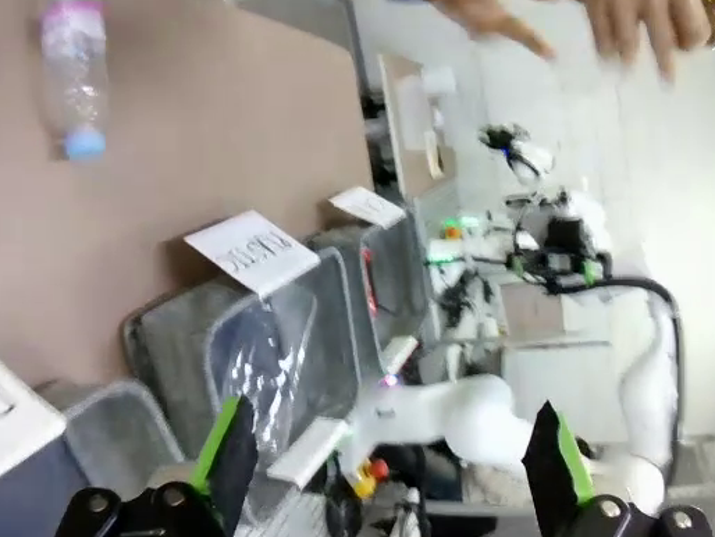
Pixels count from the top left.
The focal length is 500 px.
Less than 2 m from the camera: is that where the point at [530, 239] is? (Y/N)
Y
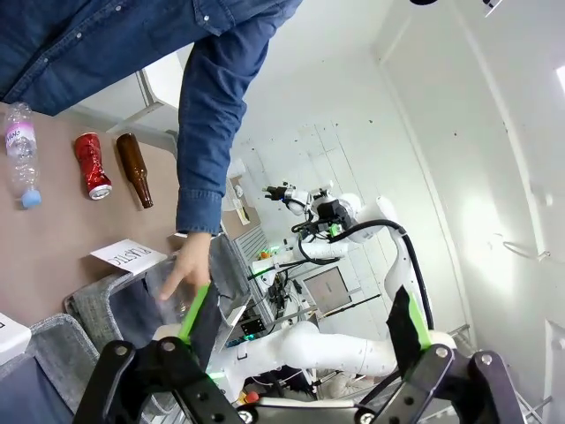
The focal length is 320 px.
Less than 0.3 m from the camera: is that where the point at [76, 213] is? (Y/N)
N
